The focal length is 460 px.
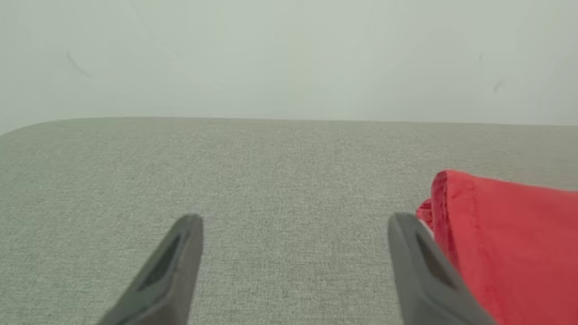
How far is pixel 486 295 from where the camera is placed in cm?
20.3

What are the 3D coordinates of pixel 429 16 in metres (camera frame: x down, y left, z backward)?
(-0.189, -0.184, -0.611)

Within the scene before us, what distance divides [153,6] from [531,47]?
50.4 centimetres

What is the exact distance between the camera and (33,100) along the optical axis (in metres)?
0.65

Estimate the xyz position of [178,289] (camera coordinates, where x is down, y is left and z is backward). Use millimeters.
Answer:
(24, 21, -84)

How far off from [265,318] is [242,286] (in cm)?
2.7

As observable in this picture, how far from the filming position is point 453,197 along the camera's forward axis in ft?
0.84

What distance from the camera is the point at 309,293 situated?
0.24 metres

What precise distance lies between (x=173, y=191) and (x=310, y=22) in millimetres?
362

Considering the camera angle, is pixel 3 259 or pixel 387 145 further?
pixel 387 145

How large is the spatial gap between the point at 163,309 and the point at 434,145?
0.38m

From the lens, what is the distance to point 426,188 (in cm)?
33.7

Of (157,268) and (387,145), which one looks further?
(387,145)

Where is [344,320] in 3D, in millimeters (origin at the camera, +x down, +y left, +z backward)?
(82, -29, -225)

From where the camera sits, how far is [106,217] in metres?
0.31

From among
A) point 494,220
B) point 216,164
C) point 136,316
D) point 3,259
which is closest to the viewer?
point 136,316

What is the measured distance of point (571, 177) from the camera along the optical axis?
14.00 inches

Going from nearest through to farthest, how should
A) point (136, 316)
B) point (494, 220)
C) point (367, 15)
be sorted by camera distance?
point (136, 316)
point (494, 220)
point (367, 15)

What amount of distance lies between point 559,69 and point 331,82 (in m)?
0.32

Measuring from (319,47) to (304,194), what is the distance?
1.141ft

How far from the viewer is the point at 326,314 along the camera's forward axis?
229 mm

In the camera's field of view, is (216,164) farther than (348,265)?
Yes

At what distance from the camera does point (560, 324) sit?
18.7 centimetres
